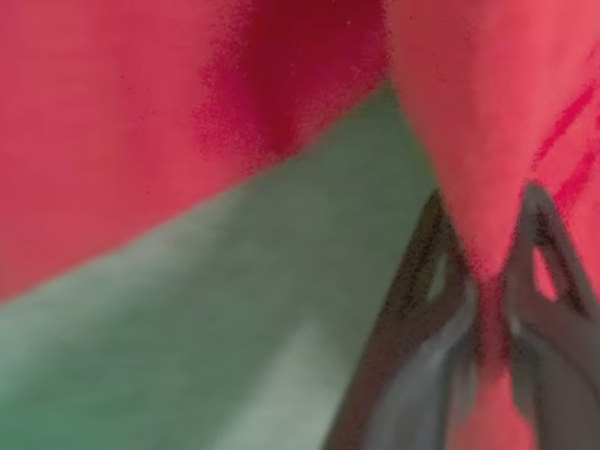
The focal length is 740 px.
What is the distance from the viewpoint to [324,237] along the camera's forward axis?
0.383 ft

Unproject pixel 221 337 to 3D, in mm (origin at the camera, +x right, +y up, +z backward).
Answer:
(-10, -14, -110)

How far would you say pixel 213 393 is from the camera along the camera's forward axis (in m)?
0.110

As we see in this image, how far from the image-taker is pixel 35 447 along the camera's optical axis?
10.1cm

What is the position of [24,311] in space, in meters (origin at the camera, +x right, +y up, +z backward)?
(-0.030, -0.009, -0.099)

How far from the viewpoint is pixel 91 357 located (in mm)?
102

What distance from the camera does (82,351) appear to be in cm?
10.2

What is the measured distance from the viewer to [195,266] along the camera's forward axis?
0.351 ft

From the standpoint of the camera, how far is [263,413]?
0.375 feet

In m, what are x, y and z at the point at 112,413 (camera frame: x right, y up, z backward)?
(-0.022, -0.022, -0.104)

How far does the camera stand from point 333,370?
12.0cm

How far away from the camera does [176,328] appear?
10.7 cm
